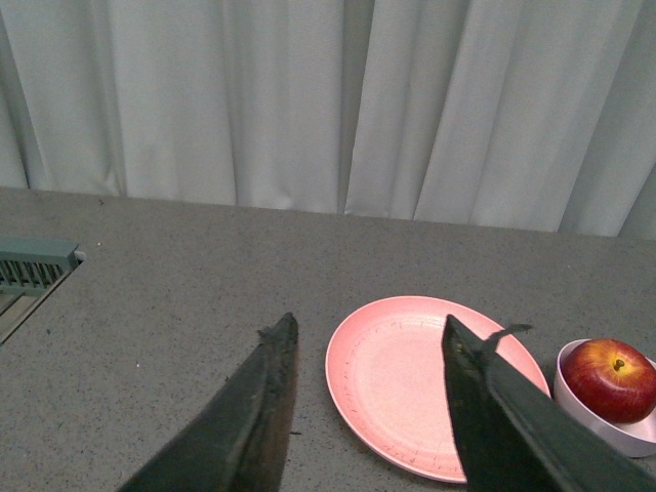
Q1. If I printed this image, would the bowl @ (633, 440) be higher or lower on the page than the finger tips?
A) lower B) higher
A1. A)

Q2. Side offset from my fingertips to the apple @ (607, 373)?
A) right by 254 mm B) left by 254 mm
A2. A)

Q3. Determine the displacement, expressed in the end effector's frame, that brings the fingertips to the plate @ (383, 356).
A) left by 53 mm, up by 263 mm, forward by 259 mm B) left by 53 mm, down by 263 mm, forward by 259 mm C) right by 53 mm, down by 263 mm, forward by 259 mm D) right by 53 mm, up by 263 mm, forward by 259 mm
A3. C)

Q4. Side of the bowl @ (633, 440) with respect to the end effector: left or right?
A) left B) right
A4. B)

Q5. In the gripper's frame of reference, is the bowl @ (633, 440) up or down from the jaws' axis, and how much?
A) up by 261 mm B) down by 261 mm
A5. B)

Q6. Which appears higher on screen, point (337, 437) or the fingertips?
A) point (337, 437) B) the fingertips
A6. B)

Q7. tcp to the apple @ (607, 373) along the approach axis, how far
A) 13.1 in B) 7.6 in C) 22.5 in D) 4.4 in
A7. B)

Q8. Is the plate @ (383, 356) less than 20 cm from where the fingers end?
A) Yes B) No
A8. B)

